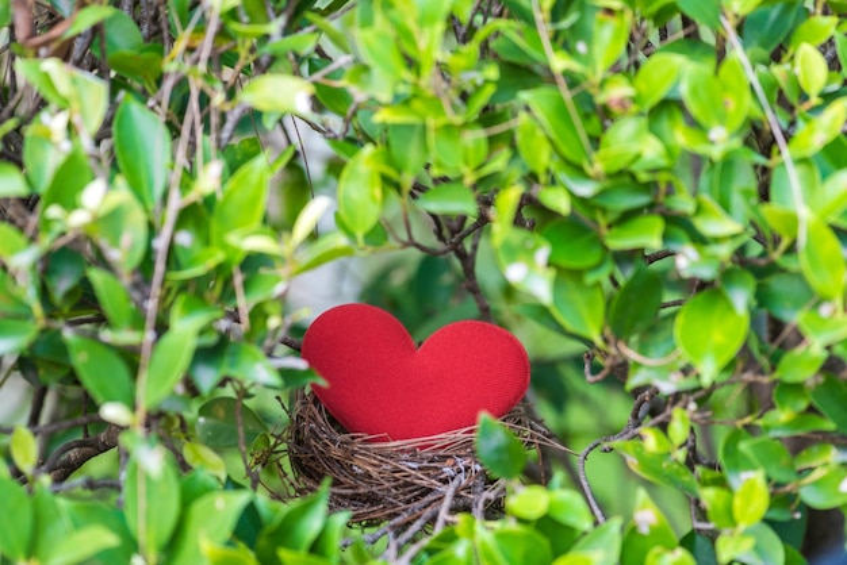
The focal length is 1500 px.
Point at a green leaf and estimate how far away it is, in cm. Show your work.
Position in the image: (142, 150)
Opposite edges: (130, 96), (154, 207)
Size in the image = √((154 - 130)² + (207 - 96)²) = 114 px
True size ≈ 3.9 cm
Distance from the camera = focal length × true size / size in the image = 1500 × 3.9 / 114 = 51.3 cm
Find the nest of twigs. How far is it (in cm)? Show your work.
Position in the image: (394, 468)
Opposite edges: (280, 460), (564, 449)
Size in the image = √((564 - 280)² + (460 - 449)²) = 284 px
True size ≈ 12.1 cm
Distance from the camera = focal length × true size / size in the image = 1500 × 12.1 / 284 = 63.9 cm
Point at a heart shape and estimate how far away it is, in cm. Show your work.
Position in the image: (413, 372)
Opposite edges: (302, 356), (527, 383)
Size in the image = √((527 - 302)² + (383 - 356)²) = 227 px
True size ≈ 9.7 cm
Distance from the camera = focal length × true size / size in the image = 1500 × 9.7 / 227 = 64.1 cm
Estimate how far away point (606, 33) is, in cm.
51.1
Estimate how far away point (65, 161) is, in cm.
49.7
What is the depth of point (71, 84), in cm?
50.4
